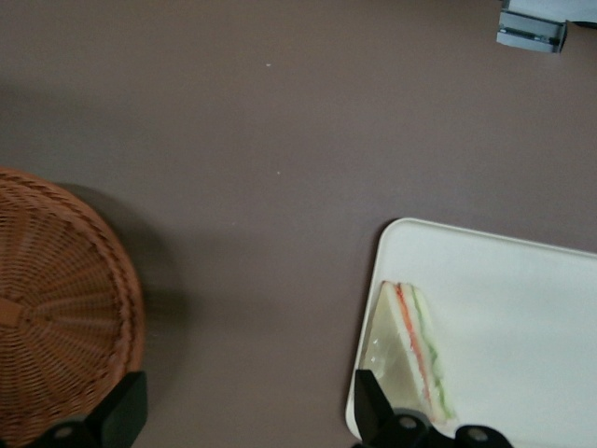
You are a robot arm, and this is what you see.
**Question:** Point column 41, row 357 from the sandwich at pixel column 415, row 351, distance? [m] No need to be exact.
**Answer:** 0.39

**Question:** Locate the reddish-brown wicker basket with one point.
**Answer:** column 55, row 307

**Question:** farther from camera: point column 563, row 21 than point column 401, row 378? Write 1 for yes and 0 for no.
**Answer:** 1

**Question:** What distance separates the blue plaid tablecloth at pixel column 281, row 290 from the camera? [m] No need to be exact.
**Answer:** not found

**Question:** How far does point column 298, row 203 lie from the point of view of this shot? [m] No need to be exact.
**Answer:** 0.41

